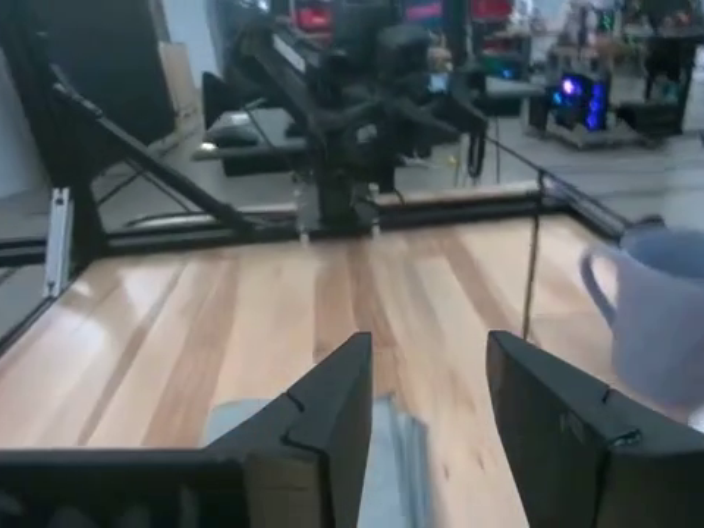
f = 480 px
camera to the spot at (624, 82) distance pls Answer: Around 416.5 centimetres.
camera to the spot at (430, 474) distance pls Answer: Around 32.6 centimetres.
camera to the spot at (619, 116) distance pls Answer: Around 412.1 centimetres.
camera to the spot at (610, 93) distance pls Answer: Around 418.5 centimetres.
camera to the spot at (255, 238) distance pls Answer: Around 72.3 centimetres.
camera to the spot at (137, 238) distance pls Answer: Around 73.6 centimetres.
